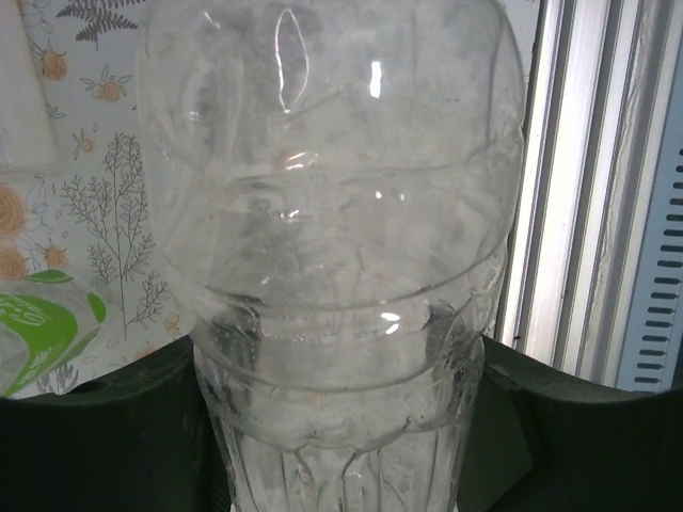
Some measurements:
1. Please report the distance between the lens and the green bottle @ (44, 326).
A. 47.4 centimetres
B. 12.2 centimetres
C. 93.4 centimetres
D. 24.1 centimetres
D
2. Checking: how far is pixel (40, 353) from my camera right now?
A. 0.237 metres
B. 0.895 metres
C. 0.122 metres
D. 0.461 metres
A
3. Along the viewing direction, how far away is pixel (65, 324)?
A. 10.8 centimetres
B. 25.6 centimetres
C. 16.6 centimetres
B
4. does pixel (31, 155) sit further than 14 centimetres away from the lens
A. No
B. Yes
B
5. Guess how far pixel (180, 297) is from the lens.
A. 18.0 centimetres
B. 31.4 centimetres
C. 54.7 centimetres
B
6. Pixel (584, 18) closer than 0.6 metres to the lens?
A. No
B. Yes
B
